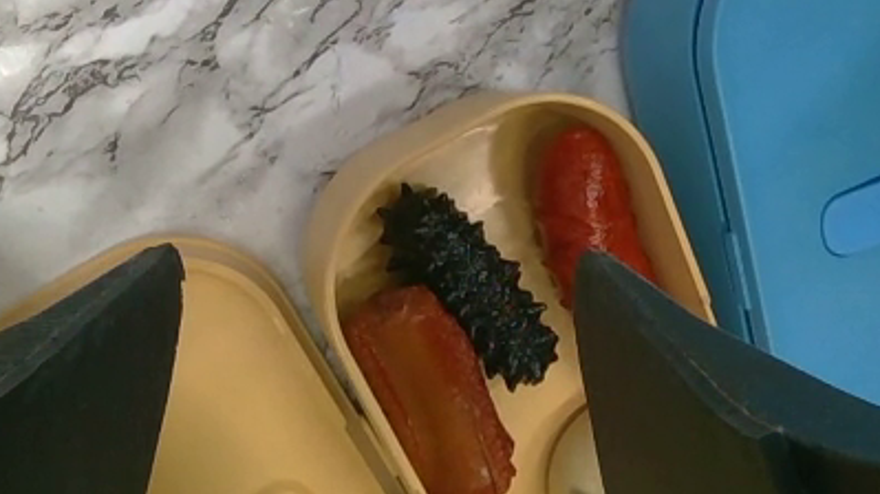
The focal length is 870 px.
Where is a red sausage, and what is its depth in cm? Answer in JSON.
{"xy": [581, 188], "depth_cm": 24.7}
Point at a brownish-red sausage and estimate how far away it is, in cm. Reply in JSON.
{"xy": [415, 358], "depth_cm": 24.4}
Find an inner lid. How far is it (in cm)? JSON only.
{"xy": [845, 34], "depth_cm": 25.0}
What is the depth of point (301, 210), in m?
0.256
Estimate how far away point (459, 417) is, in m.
0.249
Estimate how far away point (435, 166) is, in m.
0.259
